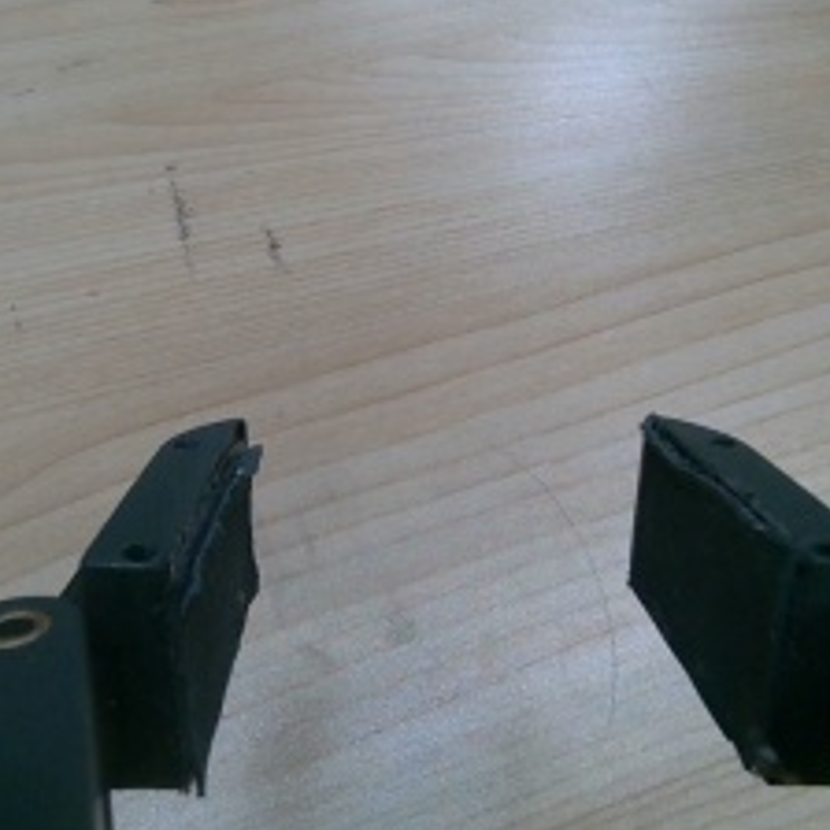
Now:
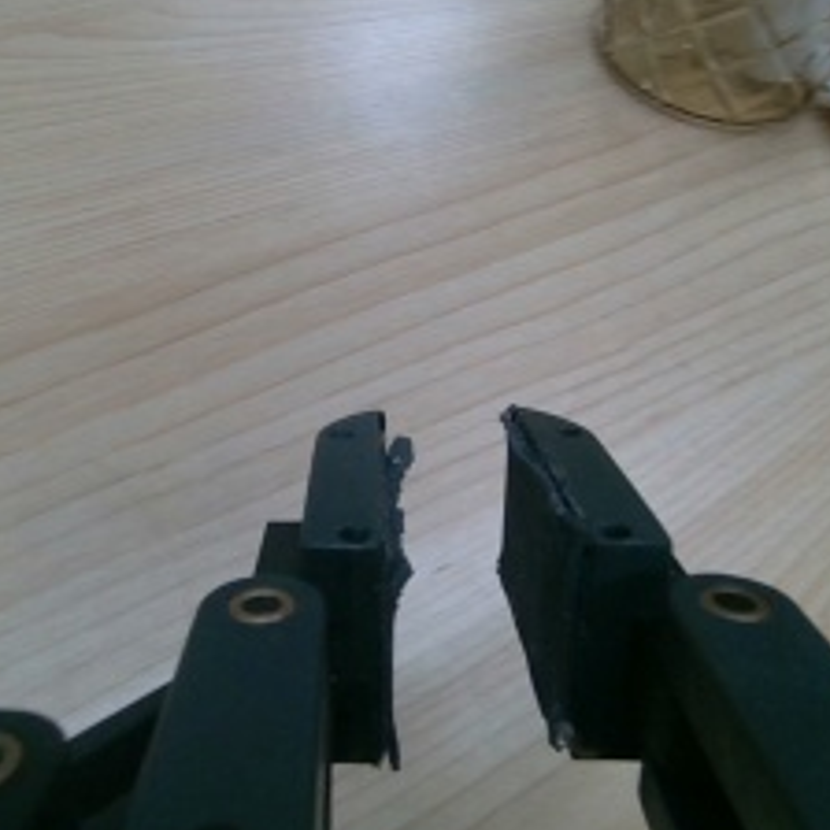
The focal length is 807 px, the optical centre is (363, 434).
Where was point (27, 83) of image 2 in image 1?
[405, 99]
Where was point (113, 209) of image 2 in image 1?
[493, 217]
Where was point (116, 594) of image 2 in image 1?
[531, 574]
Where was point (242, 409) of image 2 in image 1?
[634, 412]
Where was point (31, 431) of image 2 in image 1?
[440, 416]
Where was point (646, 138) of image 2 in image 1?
out of view
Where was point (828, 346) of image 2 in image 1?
out of view
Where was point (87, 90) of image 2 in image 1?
[459, 107]
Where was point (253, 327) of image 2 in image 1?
[637, 336]
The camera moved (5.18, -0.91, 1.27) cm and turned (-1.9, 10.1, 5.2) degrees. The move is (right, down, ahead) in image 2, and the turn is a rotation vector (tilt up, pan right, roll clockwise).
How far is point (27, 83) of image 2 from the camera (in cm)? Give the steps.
Match in image 1: (405, 99)
Lens distortion: small
Corrected for the turn = (405, 99) rotated by (1.9, -10.1, -5.2) degrees = (229, 68)
Shift in x = 229 - 27 = 202 px
Pixels from centre = 229 - 363 = -134 px
Depth = (focal length * move right - pixels from centre * move ahead) / shift = (807 * 5.18 - (-134) * 1.27) / 202 = (4180.26 - (-170.18)) / 202 = 4350.44 / 202 = 21.5 cm
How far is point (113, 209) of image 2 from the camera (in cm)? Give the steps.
Match in image 1: (493, 217)
Lens distortion: small
Corrected for the turn = (493, 217) rotated by (1.9, -10.1, -5.2) degrees = (329, 186)
Shift in x = 329 - 113 = 216 px
Pixels from centre = 329 - 363 = -34 px
Depth = (focal length * move right - pixels from centre * move ahead) / shift = (807 * 5.18 - (-34) * 1.27) / 216 = (4180.26 - (-43.18)) / 216 = 4223.44 / 216 = 19.6 cm
